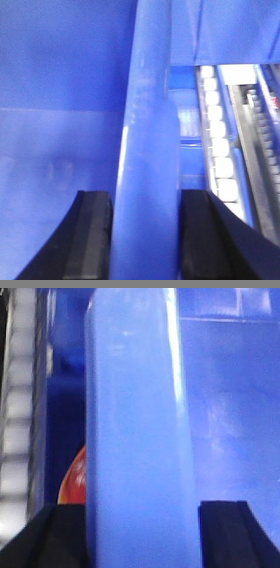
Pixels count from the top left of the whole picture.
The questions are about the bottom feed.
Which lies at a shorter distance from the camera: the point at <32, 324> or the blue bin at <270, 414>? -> I'd say the blue bin at <270, 414>.
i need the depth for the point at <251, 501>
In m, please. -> 0.273 m, roughly.
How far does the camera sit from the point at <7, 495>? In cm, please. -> 38.0 cm or so.
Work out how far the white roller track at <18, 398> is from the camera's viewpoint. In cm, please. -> That's 42.6 cm.
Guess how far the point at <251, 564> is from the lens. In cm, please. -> About 8.3 cm from the camera.
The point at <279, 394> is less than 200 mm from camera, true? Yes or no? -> No
